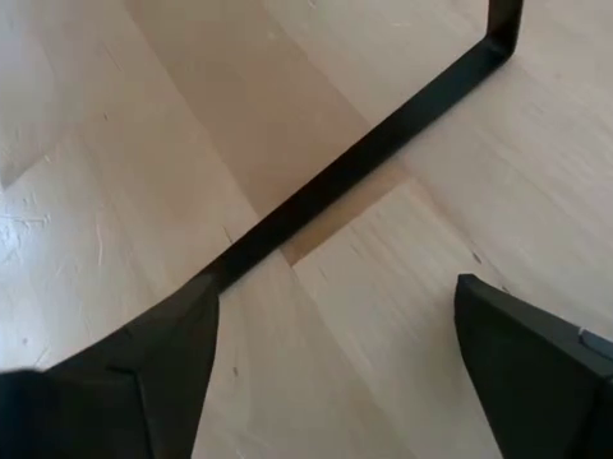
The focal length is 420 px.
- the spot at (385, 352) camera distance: 11.5 centimetres
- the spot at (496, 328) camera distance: 8.1 centimetres
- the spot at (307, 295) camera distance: 12.6 centimetres
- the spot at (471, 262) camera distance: 11.3 centimetres
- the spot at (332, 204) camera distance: 13.0 centimetres
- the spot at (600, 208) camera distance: 10.4 centimetres
